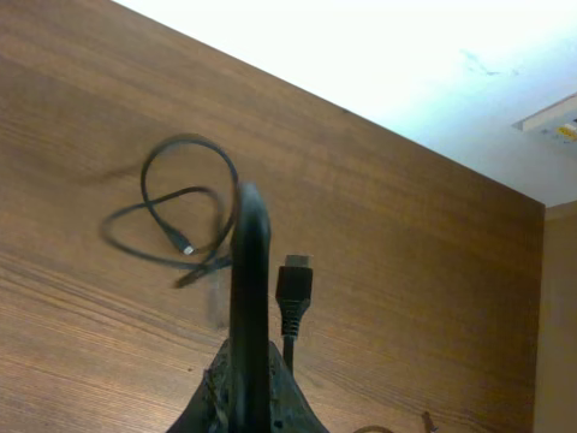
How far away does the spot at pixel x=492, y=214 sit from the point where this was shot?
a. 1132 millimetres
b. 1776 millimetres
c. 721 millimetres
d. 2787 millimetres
c
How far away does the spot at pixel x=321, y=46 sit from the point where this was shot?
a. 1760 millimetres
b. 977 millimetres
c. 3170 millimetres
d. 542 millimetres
d
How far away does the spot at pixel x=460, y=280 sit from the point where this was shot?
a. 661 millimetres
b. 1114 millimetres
a
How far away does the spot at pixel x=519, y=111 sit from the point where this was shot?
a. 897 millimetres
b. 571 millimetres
b
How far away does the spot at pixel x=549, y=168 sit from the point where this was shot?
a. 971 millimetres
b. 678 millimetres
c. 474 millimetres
b
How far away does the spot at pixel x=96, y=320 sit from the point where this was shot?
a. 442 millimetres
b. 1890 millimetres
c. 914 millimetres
a
